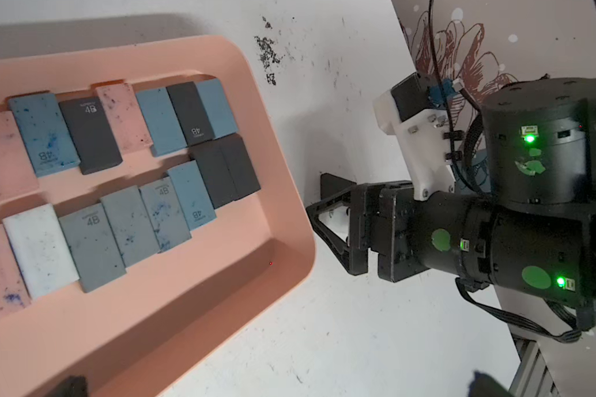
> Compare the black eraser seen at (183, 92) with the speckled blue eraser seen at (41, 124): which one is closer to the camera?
the speckled blue eraser
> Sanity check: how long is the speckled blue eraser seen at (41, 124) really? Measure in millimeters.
46 millimetres
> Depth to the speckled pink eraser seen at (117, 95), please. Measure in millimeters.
266 millimetres
